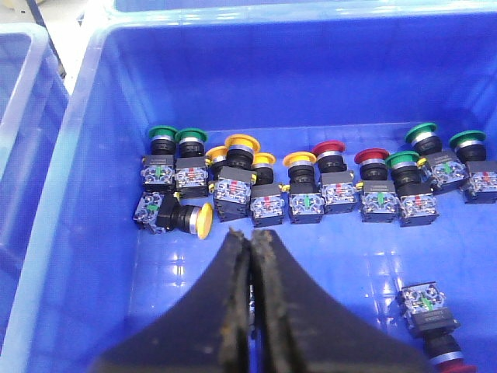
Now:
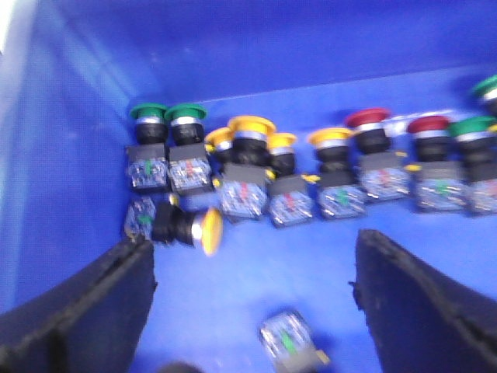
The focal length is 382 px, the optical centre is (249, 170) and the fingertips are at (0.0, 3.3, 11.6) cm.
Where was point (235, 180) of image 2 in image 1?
[228, 178]
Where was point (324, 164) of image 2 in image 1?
[295, 178]
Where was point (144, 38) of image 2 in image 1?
[171, 74]
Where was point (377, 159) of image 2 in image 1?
[335, 176]
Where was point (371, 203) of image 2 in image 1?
[329, 212]
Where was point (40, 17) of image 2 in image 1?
[106, 47]
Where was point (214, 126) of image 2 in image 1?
[213, 147]
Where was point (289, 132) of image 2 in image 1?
[269, 153]
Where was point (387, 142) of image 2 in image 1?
[342, 166]
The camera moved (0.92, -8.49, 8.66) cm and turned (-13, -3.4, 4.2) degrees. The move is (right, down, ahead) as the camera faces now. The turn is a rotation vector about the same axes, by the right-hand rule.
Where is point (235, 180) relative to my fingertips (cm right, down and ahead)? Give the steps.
In image 1: (228, 178)
Lens distortion: small
Corrected for the turn = (228, 178) rotated by (13, 3.4, -4.2) degrees = (248, 91)
Shift in y = 91 − 180 = -89 px
Pixels from centre = 91 − 170 = -79 px
Depth = (focal length × move down − pixels from centre × move ahead) / shift = (382 × (-8.49) − (-79) × 8.66) / (-89) = (-3243.18 − (-684.14)) / (-89) = -2559.04 / (-89) = 28.8 cm
Right of the camera = (x − centre x) × depth / focal length = (235 − 249) × 28.8 / 382 = -1.1 cm
Down from the camera = (y − centre y) × depth / focal length = (180 − 170) × 28.8 / 382 = 0.8 cm
Offset = (right, down, depth) − fingertips = (-1.1, 0.8, 28.8) − (0.0, 3.3, 11.6) = (-1.1, -2.5, 17.2) cm
Between the fingers? no
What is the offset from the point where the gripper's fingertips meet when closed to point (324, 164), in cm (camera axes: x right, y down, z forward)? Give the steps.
In image 1: (295, 178)
Lens distortion: small
Corrected for the turn = (295, 178) rotated by (13, 3.4, -4.2) degrees = (317, 86)
Shift in y = 86 − 164 = -78 px
Pixels from centre = 86 − 170 = -84 px
Depth = (focal length × move down − pixels from centre × move ahead) / shift = (382 × (-8.49) − (-84) × 8.66) / (-78) = (-3243.18 − (-727.44)) / (-78) = -2515.74 / (-78) = 32.3 cm
Right of the camera = (x − centre x) × depth / focal length = (324 − 249) × 32.3 / 382 = 6.3 cm
Down from the camera = (y − centre y) × depth / focal length = (164 − 170) × 32.3 / 382 = -0.5 cm
Offset = (right, down, depth) − fingertips = (6.3, -0.5, 32.3) − (0.0, 3.3, 11.6) = (6.3, -3.8, 20.7) cm
Between the fingers? no
